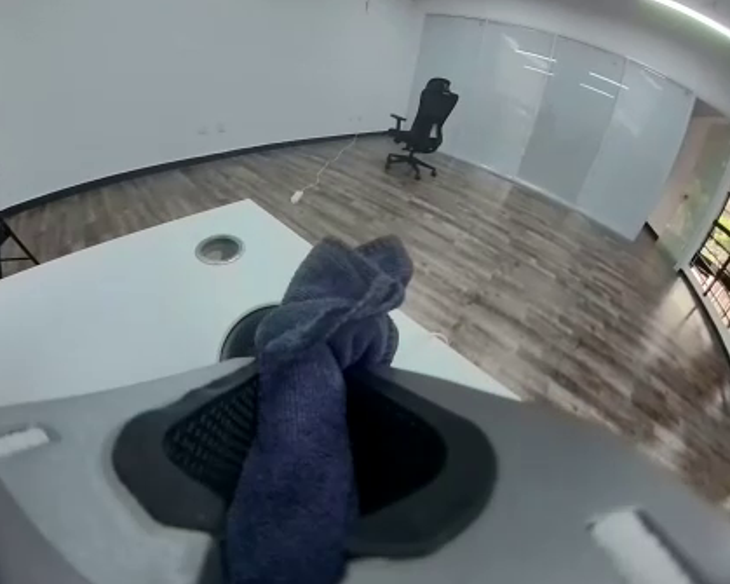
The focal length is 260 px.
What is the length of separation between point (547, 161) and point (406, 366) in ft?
14.074

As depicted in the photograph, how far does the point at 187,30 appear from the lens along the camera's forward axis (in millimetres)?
1135

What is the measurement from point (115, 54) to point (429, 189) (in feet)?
10.006

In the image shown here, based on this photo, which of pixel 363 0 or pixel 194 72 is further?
pixel 363 0

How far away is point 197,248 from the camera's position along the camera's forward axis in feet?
0.958

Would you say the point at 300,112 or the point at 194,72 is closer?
the point at 194,72

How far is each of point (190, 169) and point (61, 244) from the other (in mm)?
1375

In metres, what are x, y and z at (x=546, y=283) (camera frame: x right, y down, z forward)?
(1.274, -0.015, 1.761)

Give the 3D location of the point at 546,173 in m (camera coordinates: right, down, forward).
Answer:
(2.655, -1.522, 3.272)

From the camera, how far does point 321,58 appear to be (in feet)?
7.444

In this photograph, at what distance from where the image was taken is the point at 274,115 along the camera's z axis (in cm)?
235.5

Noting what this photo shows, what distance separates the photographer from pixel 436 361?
270mm

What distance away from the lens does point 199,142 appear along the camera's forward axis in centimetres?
191.4

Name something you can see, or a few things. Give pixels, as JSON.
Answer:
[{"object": "bunched dark blue cloth", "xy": [307, 459]}]

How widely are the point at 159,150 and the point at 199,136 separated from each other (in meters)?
0.418

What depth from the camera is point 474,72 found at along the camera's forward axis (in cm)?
298.2

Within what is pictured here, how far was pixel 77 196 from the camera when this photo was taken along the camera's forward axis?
4.119 ft
